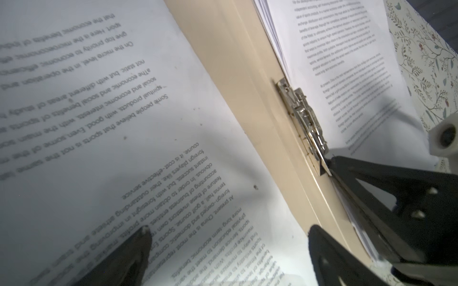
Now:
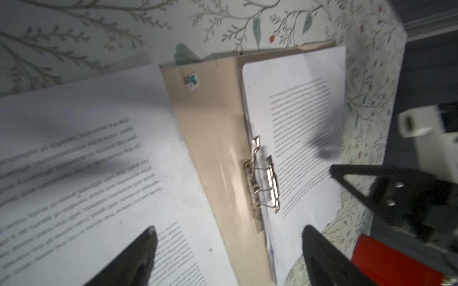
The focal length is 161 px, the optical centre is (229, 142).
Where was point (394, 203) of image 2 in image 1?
moved
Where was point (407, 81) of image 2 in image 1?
out of view
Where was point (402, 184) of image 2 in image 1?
moved
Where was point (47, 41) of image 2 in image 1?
out of view
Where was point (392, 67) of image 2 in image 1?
out of view
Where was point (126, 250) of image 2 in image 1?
on the gripper
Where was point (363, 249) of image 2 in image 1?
out of view
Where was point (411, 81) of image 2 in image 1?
out of view
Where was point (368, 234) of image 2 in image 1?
out of view
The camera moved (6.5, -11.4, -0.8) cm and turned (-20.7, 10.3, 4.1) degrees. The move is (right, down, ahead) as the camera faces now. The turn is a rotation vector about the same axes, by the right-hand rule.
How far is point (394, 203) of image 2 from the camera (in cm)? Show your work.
Same point in image 1: it moved, so can't triangulate
Depth ≈ 18.3 cm
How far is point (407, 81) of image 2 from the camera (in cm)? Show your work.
Same point in image 1: out of view, so can't triangulate
Depth ≈ 51.4 cm
